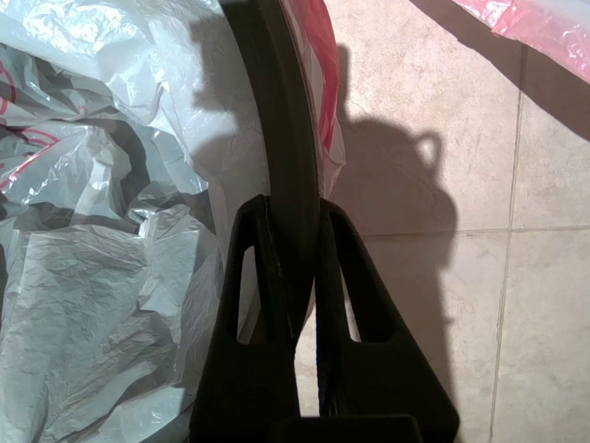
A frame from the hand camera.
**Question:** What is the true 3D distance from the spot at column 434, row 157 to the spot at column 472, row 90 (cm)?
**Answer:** 5.8 cm

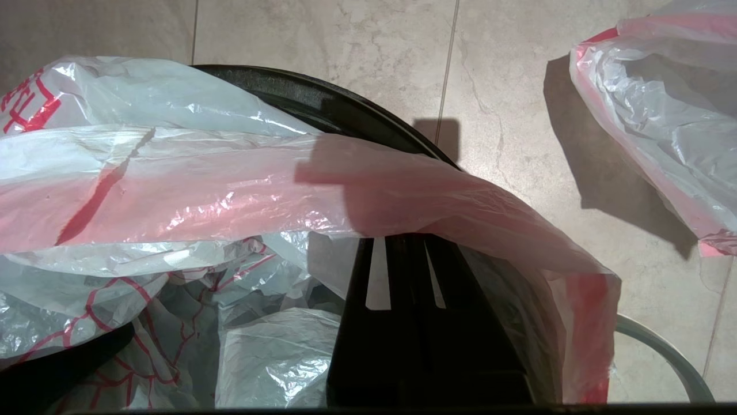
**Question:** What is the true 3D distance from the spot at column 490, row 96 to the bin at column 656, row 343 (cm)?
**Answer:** 30.2 cm

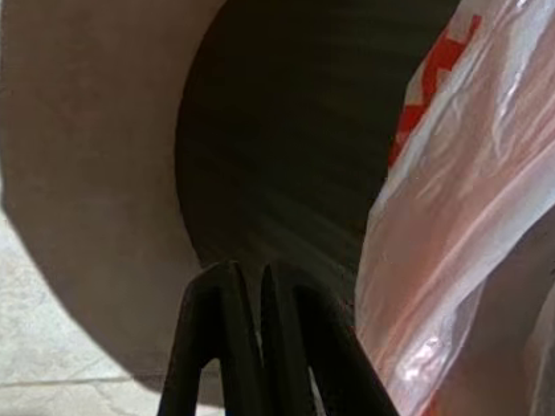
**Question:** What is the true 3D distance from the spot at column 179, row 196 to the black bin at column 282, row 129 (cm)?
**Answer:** 9.9 cm

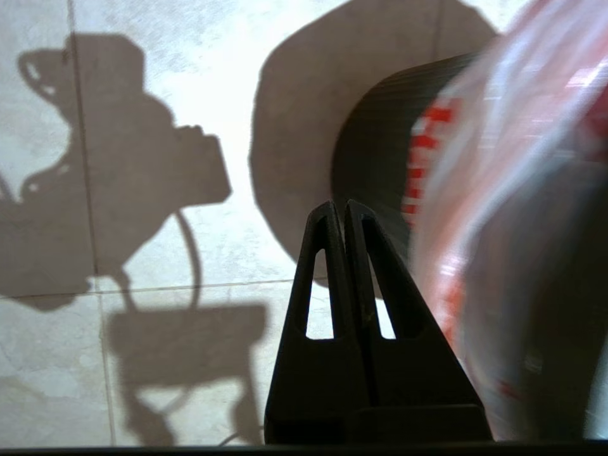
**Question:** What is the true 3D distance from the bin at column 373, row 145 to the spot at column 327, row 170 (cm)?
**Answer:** 9.1 cm

